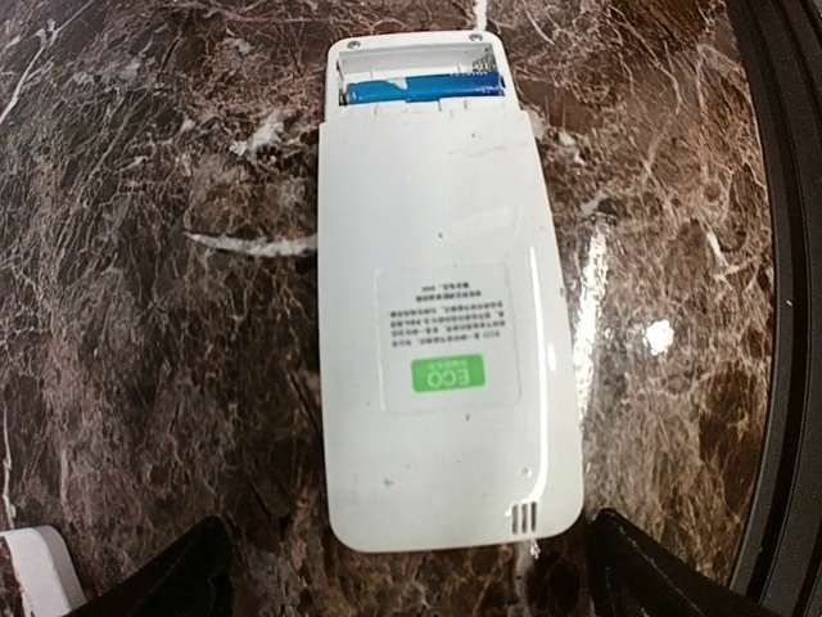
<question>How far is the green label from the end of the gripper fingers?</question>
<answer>4.3 centimetres.</answer>
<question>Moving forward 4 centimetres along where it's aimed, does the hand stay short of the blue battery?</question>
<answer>Yes.</answer>
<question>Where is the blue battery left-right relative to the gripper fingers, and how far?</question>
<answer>Right by 0.4 centimetres.</answer>
